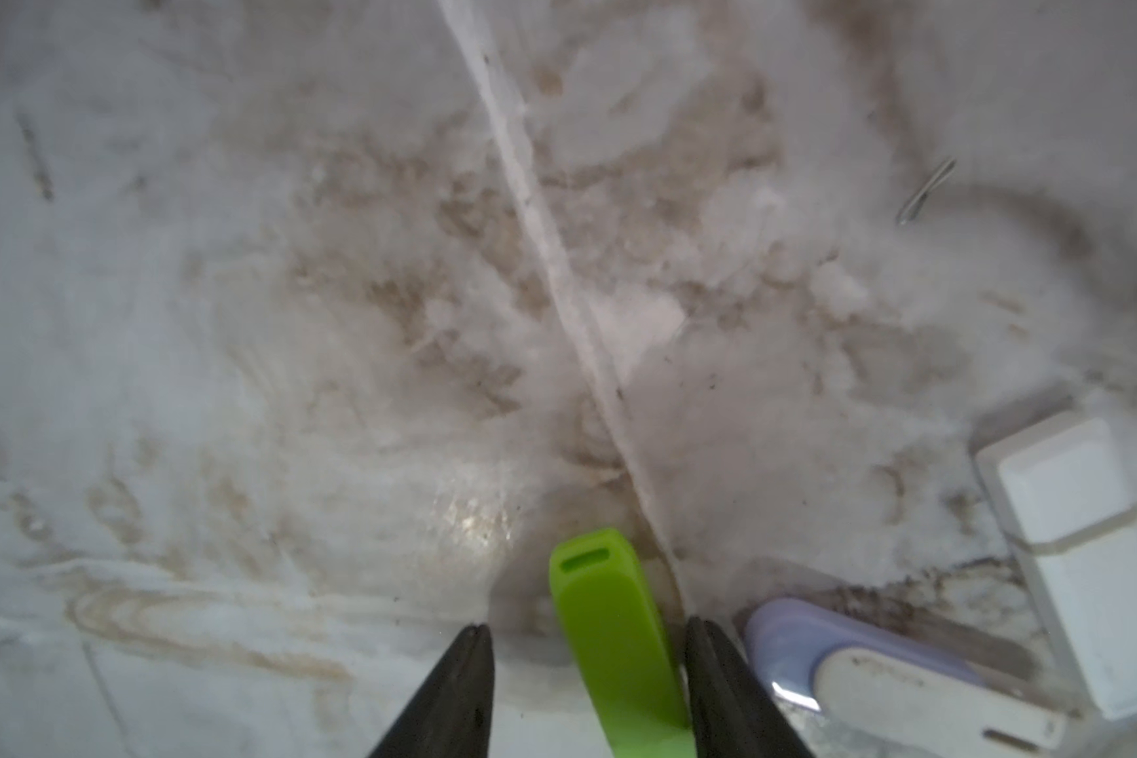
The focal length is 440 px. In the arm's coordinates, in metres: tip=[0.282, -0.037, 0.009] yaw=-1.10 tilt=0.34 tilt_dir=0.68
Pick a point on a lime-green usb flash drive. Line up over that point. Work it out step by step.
Lime-green usb flash drive: at (607, 621)
Where the gripper would land: (593, 645)
Gap right in the picture ≈ 0.003 m
Gap up in the picture ≈ 0.011 m
Picture right, in the arm's axes = (cos(yaw), sin(yaw)) = (cos(-1.10), sin(-1.10)) = (0.454, -0.891)
Picture up, in the arm's axes = (-sin(yaw), cos(yaw)) = (0.891, 0.454)
Move = gap right × picture right + gap up × picture up = 0.003 × (0.454, -0.891) + 0.011 × (0.891, 0.454) = (0.011, 0.002) m
Goal = tip + move = (0.282, -0.037) + (0.011, 0.002) = (0.293, -0.035) m
Length of the move = √(0.011² + 0.002²) = 0.011 m
Already lined up (within 0.02 m)? 0.011 < 0.02, so yes
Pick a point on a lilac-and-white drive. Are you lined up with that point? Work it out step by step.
Lilac-and-white drive: at (889, 673)
Where the gripper would land: (593, 645)
Gap right in the picture ≈ 0.055 m
Gap up in the picture ≈ 0.005 m, ignoring height (the point only appears below the landing spot because of the viewpoint)
Picture right, in the arm's axes = (cos(yaw), sin(yaw)) = (cos(-1.10), sin(-1.10)) = (0.454, -0.891)
Picture up, in the arm's axes = (-sin(yaw), cos(yaw)) = (0.891, 0.454)
Move = gap right × picture right + gap up × picture up = 0.055 × (0.454, -0.891) + 0.005 × (0.891, 0.454) = (0.029, -0.047) m
Goal = tip + move = (0.282, -0.037) + (0.029, -0.047) = (0.311, -0.084) m
Length of the move = √(0.029² + (-0.047)²) = 0.055 m
Lined up (within 0.02 m)? 0.055 ≥ 0.02, so no
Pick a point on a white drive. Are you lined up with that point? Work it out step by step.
White drive: at (1085, 552)
Where the gripper would land: (593, 645)
Gap right in the picture ≈ 0.086 m
Gap up in the picture ≈ 0.027 m
Picture right, in the arm's axes = (cos(yaw), sin(yaw)) = (cos(-1.10), sin(-1.10)) = (0.454, -0.891)
Picture up, in the arm's axes = (-sin(yaw), cos(yaw)) = (0.891, 0.454)
Move = gap right × picture right + gap up × picture up = 0.086 × (0.454, -0.891) + 0.027 × (0.891, 0.454) = (0.063, -0.064) m
Goal = tip + move = (0.282, -0.037) + (0.063, -0.064) = (0.345, -0.101) m
Length of the move = √(0.063² + (-0.064)²) = 0.090 m
Lined up (within 0.02 m)? 0.090 ≥ 0.02, so no
